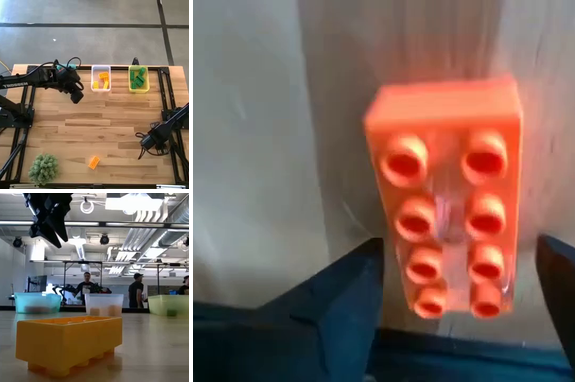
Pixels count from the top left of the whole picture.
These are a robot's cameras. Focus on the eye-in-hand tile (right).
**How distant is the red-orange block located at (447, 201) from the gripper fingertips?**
About 3 cm.

